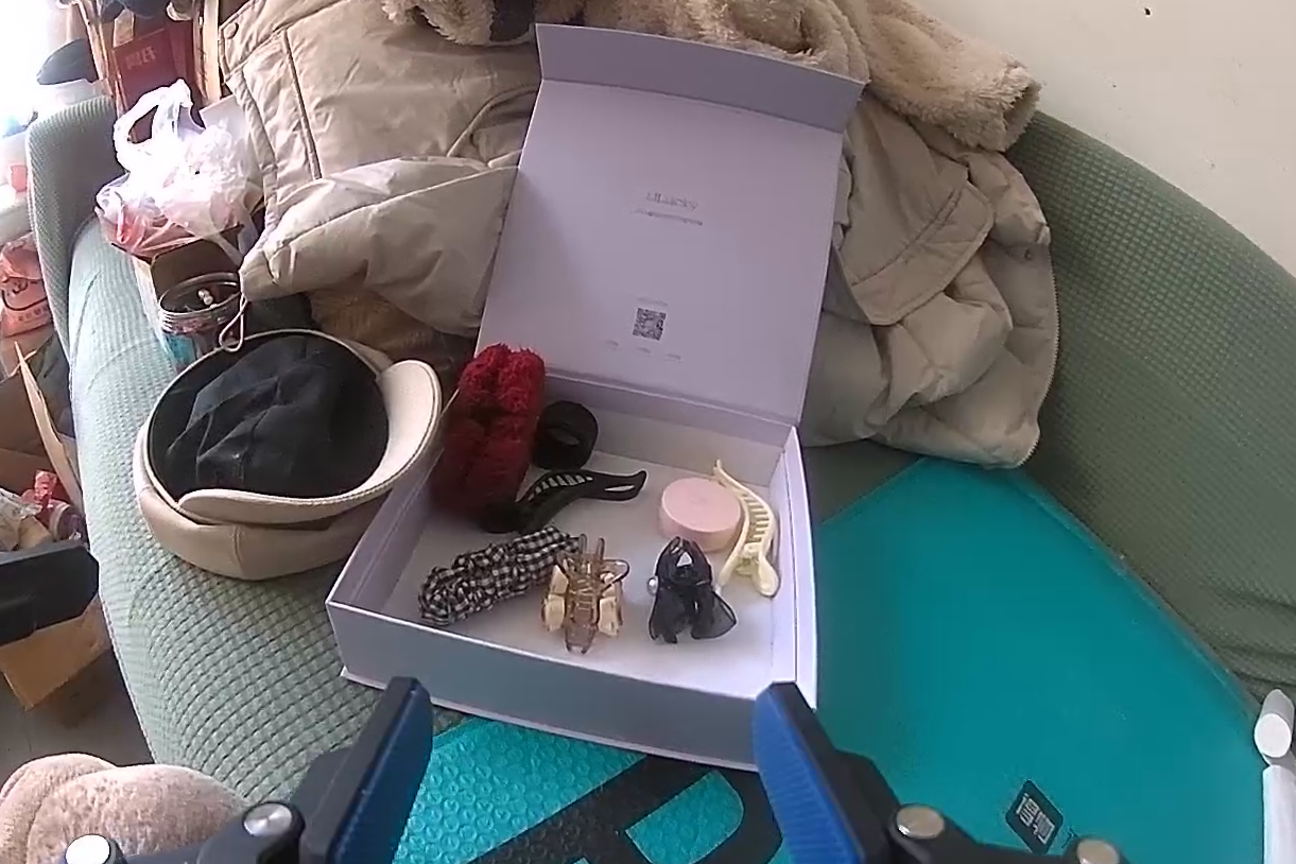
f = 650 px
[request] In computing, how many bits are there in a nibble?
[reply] Four bits
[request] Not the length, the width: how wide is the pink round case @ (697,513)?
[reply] Around 2.2 in.
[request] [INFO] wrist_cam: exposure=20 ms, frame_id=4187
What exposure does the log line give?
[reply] The log line gives an exposure of 20 ms.
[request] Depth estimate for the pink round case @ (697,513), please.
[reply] Around 15.7 in.
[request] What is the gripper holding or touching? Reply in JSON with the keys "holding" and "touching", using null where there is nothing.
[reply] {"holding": null, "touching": null}
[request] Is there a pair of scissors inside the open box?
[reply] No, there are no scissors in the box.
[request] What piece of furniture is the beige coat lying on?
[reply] The coat is lying on a green sofa.
